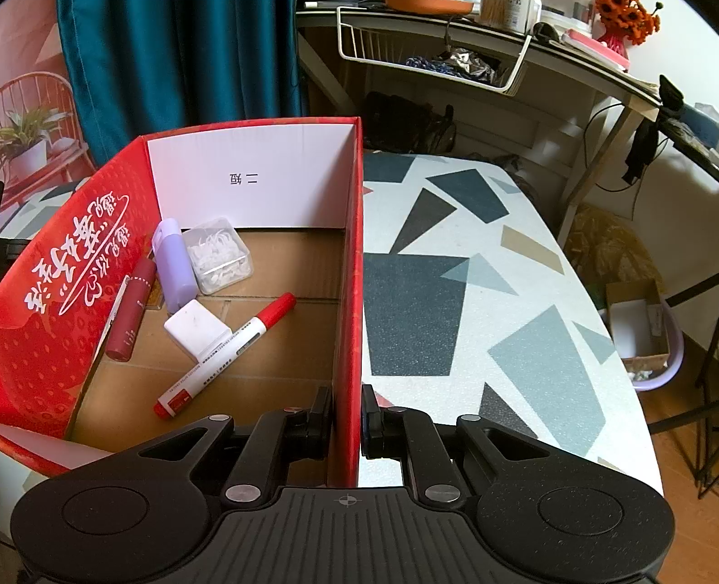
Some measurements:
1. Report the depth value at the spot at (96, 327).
around 21.7 cm
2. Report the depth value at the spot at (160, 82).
around 40.1 cm
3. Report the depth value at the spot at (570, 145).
around 83.3 cm
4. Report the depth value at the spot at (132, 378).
around 21.7 cm
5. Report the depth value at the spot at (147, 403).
around 20.4 cm
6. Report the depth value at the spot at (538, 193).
around 100.1 cm
